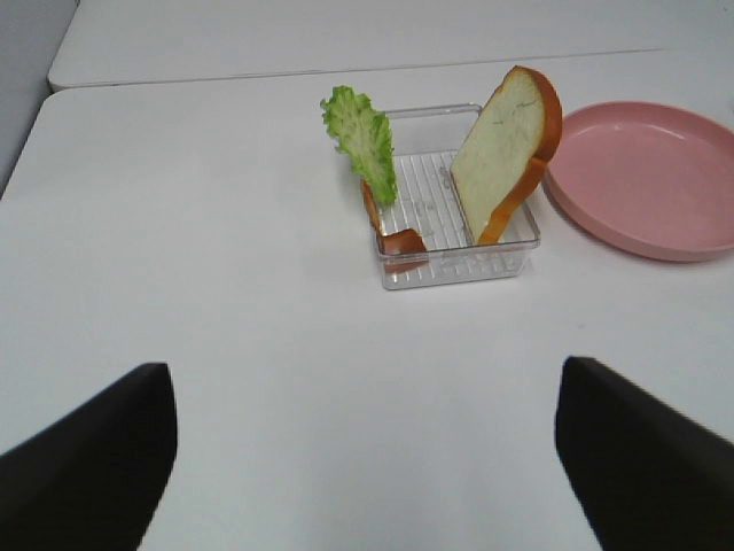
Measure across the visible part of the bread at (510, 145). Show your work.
Physical size ≈ 13.9 cm
Opposite edges: (466, 222), (548, 81)
Size in pixels = √((548 − 466)² + (222 − 81)²) = 163 px
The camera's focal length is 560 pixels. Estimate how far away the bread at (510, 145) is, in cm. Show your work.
Depth = focal length × physical size ÷ size in pixels = 560 × 13.9 ÷ 163 = 47.8 cm
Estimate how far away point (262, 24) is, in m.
0.775
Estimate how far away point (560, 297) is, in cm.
47.7
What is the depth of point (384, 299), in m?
0.474
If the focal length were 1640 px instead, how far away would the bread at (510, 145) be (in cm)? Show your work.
Depth = focal length × physical size ÷ size in pixels = 1640 × 13.9 ÷ 163 = 139.9 cm
